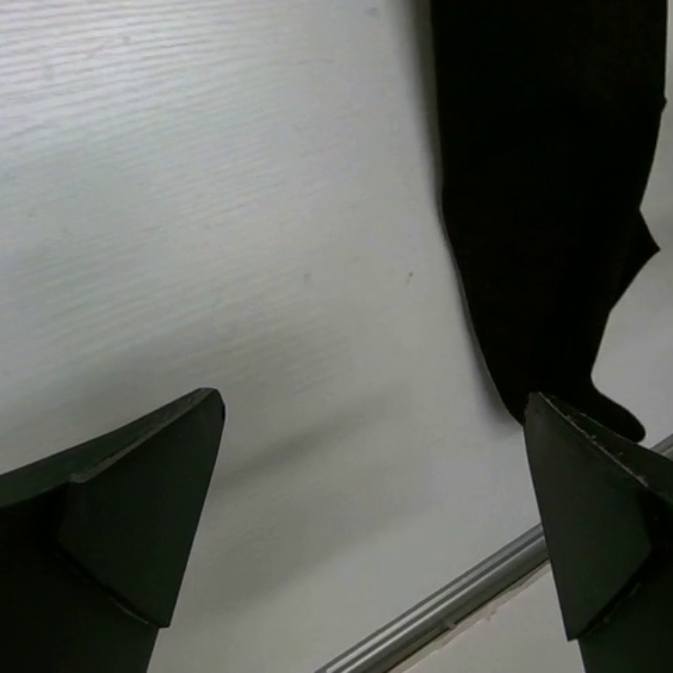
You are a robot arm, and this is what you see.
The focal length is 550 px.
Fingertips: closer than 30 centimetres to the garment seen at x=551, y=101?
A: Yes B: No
A

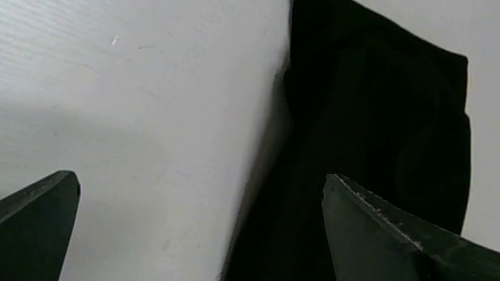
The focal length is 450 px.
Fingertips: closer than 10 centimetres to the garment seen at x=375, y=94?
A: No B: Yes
A

